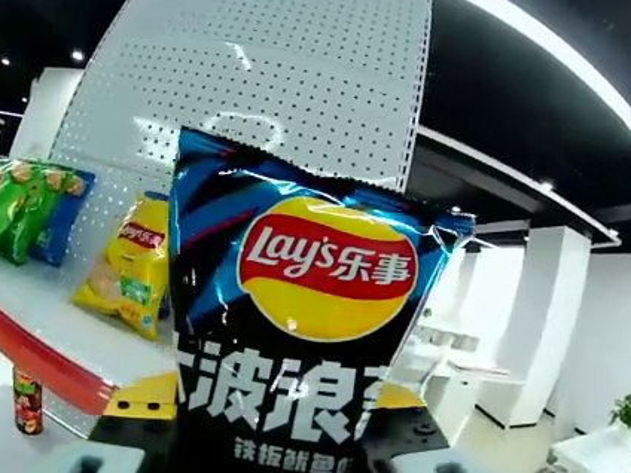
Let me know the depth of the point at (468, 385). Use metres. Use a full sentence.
The camera is separated from the point at (468, 385) by 2.460 metres.

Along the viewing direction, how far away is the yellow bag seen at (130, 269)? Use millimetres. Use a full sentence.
Relative to the camera, the yellow bag seen at (130, 269) sits at a depth of 335 millimetres.

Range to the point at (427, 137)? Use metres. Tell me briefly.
The point at (427, 137) sits 2.597 metres from the camera.

